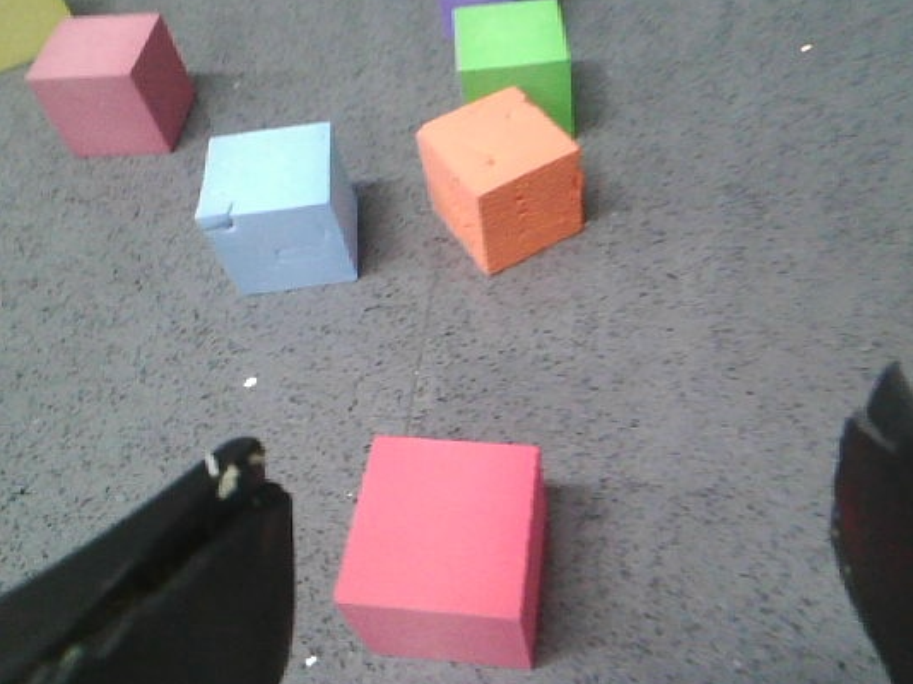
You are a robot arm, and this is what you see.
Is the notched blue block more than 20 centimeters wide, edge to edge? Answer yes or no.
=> no
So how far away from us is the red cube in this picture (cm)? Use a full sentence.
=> The depth of the red cube is 29 centimeters.
